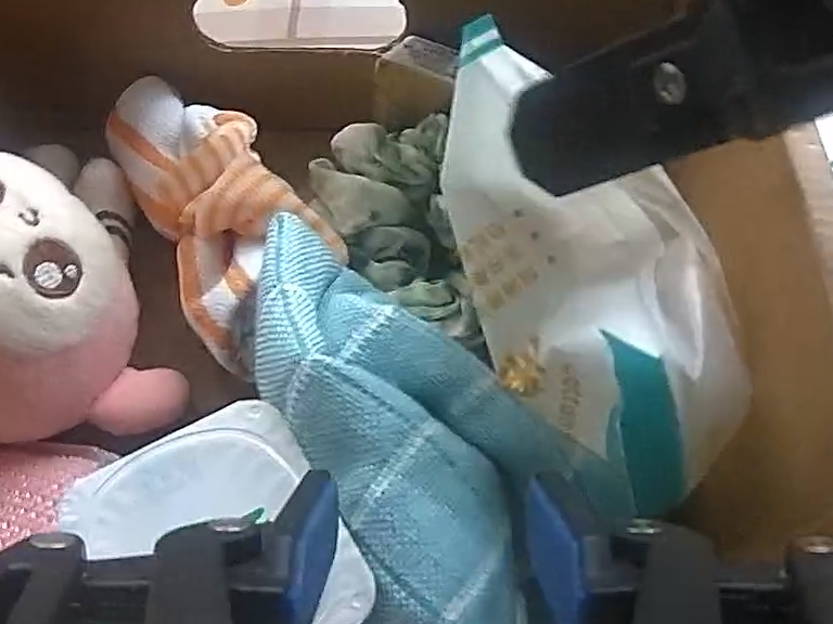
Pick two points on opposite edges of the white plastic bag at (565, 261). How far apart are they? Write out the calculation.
Physical size ≈ 9.5 cm
Opposite edges: (446, 149), (738, 424)
Size in pixels = √((738 − 446)² + (424 − 149)²) = 401 px
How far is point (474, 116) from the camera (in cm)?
18.7
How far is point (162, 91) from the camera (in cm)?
29.3
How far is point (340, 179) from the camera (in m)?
0.260
